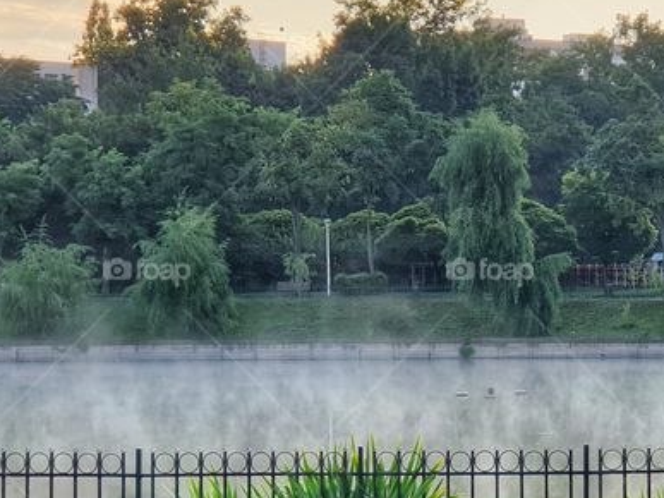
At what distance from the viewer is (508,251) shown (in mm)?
74952

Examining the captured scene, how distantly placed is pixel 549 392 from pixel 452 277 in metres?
23.1

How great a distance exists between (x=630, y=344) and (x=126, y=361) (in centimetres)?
2150

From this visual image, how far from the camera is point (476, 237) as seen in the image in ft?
246

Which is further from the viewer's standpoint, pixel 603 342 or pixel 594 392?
pixel 603 342

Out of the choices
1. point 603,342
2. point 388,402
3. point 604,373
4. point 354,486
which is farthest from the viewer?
point 603,342

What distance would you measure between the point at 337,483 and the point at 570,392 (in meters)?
37.8

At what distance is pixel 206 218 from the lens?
78.4 metres

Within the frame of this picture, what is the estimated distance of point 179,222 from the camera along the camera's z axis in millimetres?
78419

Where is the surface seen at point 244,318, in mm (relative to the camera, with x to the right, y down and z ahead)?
(-4068, 3262, 78933)

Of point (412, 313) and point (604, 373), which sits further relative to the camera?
point (412, 313)

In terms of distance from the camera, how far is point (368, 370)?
219 ft

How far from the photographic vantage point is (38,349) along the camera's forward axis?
73.1 metres

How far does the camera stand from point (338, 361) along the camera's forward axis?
7064 centimetres

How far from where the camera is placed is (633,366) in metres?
65.2

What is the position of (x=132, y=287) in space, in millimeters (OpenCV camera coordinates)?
(-8933, 1774, 76641)

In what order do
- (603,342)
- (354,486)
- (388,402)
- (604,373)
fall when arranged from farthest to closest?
(603,342) → (604,373) → (388,402) → (354,486)

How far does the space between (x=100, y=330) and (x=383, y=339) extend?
12.8m

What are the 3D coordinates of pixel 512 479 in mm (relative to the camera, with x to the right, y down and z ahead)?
(3511, 4500, 32458)

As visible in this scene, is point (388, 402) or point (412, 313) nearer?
point (388, 402)

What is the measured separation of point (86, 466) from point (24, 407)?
14.5 metres

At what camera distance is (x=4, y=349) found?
7305 cm

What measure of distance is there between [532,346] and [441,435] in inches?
1275
